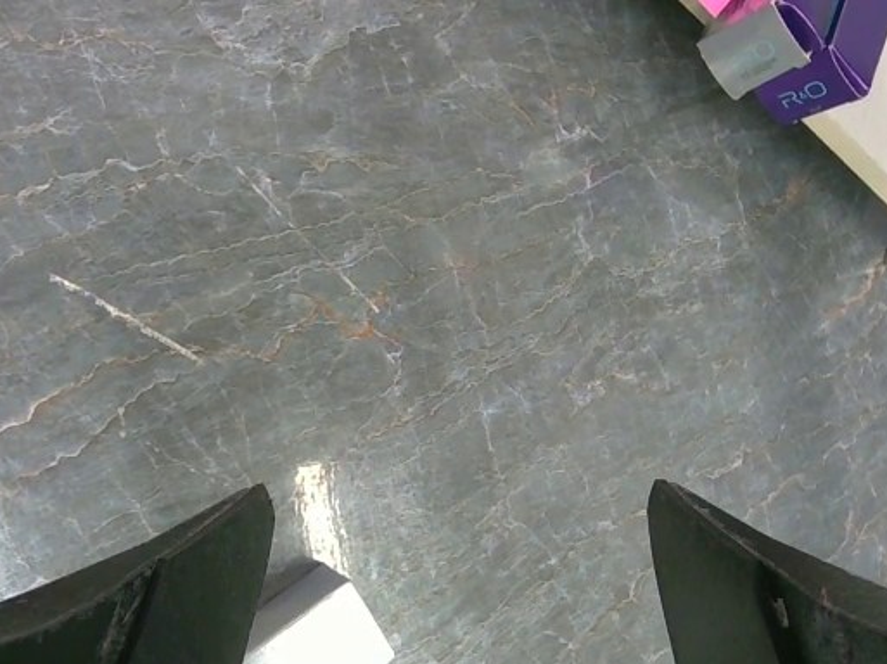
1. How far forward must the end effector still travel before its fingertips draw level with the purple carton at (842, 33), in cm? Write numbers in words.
twenty-nine centimetres
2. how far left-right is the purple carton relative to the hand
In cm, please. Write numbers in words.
right by twenty centimetres
